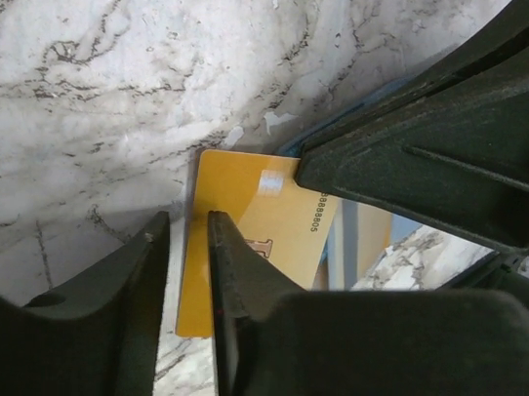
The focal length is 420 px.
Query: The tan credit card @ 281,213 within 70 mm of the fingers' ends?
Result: Yes
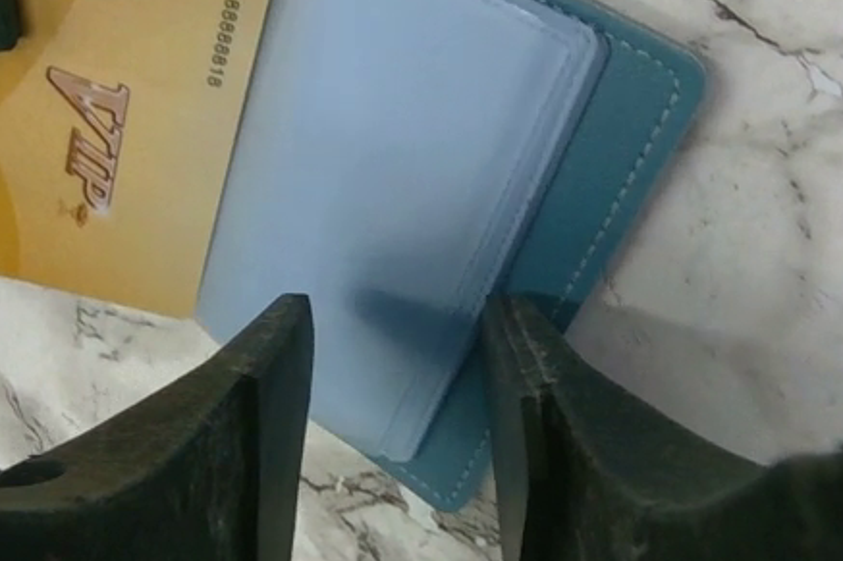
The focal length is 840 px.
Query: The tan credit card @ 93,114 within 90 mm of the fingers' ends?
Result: Yes
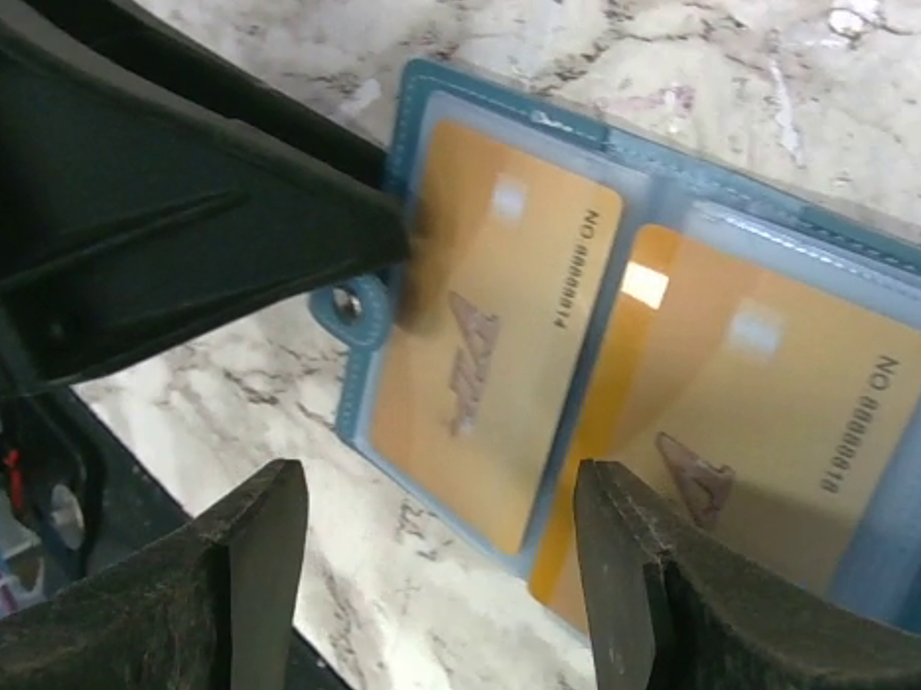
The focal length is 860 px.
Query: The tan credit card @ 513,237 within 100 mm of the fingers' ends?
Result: Yes
